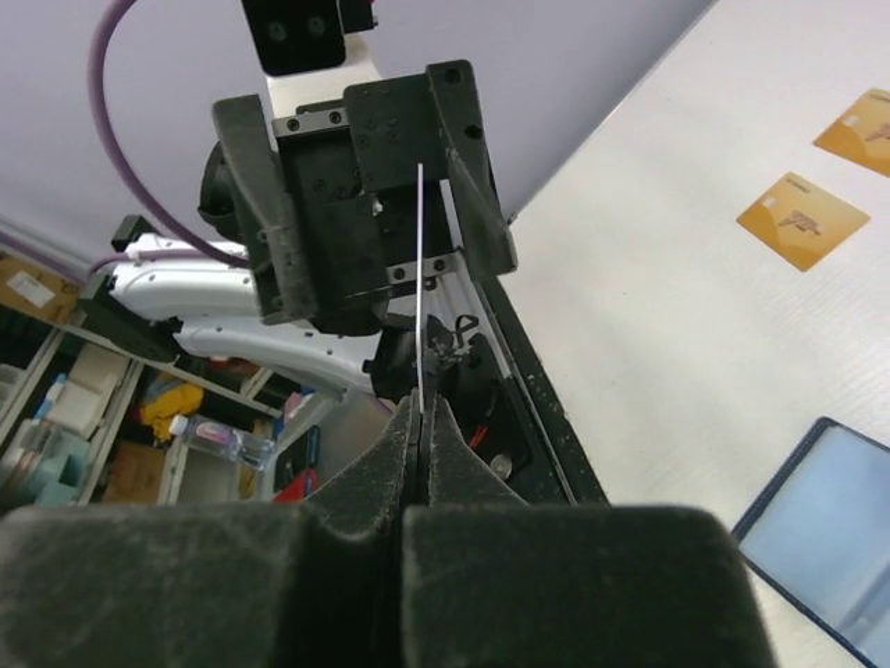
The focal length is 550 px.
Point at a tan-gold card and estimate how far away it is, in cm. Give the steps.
Pixel: (798, 219)
Endpoints: (777, 251), (825, 191)
Size in the image = sqrt((825 - 777)**2 + (251 - 191)**2) = 77 px
Real size ~ 5.6 cm
Distance from the camera = focal length * real size / size in the image = 550 * 5.6 / 77 = 40.0 cm
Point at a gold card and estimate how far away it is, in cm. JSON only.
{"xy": [857, 138], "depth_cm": 40.4}
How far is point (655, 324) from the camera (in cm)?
47.2
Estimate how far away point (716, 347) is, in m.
0.416
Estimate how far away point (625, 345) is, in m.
0.488
